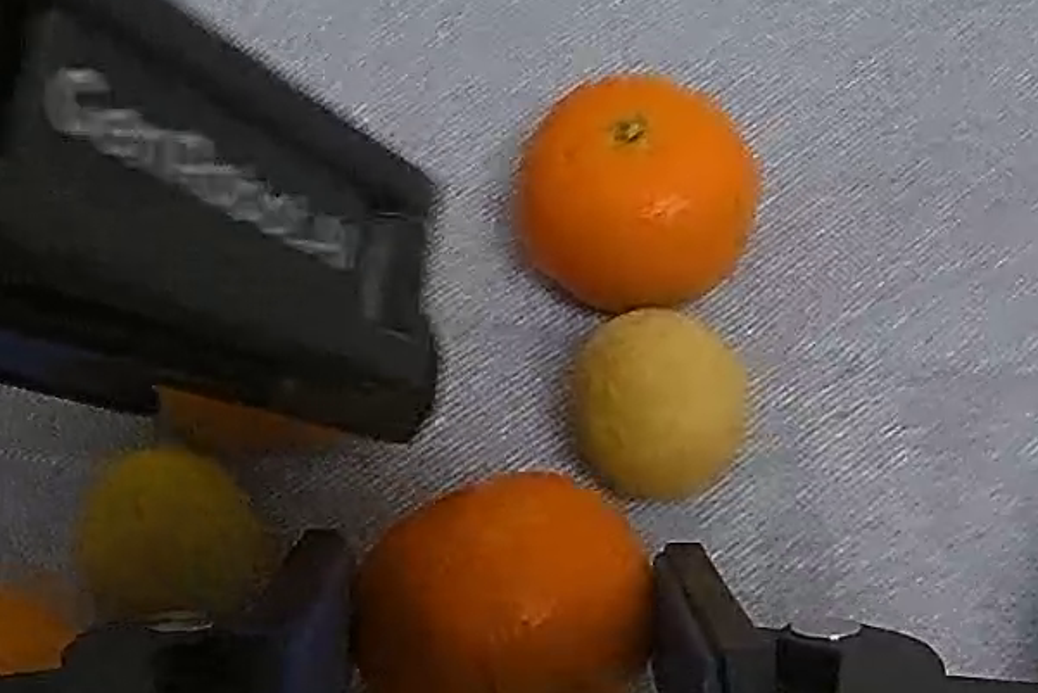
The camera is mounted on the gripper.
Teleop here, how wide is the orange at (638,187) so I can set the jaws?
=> Edge to edge, the orange at (638,187) spans 0.04 meters.
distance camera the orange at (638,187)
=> The orange at (638,187) appears at a camera distance of 0.20 meters.
